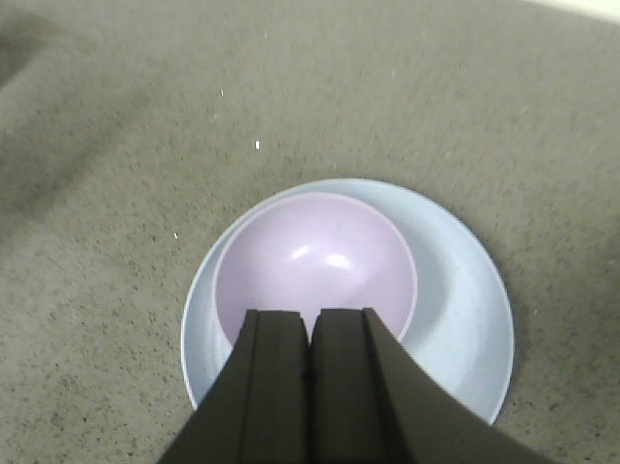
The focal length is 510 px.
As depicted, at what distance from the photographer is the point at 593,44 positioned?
48.7cm

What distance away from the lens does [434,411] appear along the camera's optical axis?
7.8cm

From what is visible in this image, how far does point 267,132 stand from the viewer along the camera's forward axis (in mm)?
478

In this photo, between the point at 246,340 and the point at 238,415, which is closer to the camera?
the point at 238,415

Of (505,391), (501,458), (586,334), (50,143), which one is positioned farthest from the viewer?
(50,143)

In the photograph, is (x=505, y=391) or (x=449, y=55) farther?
(x=449, y=55)

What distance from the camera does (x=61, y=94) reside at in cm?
53.5

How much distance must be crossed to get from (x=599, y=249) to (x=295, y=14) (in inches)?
15.24

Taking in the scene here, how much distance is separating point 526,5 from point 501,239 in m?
0.285

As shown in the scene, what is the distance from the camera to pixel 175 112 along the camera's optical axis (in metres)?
0.505

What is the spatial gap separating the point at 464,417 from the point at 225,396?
37 millimetres

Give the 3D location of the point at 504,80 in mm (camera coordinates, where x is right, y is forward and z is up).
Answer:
(183, 478, 143)

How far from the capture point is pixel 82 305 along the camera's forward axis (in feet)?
1.344

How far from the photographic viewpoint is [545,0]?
51.6cm

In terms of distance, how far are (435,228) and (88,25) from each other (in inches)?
18.58

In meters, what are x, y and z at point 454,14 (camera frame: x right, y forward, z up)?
(0.152, 0.531, 0.229)

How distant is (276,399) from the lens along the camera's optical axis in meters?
0.086

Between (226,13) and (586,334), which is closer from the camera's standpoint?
(586,334)

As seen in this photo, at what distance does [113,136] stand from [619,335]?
0.458 meters

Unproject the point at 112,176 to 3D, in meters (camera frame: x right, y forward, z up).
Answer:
(-0.183, 0.473, 0.052)

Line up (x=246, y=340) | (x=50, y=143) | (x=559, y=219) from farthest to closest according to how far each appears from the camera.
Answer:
(x=50, y=143) > (x=559, y=219) > (x=246, y=340)

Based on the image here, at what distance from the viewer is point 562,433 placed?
328 millimetres

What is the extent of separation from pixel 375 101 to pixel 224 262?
0.233 m
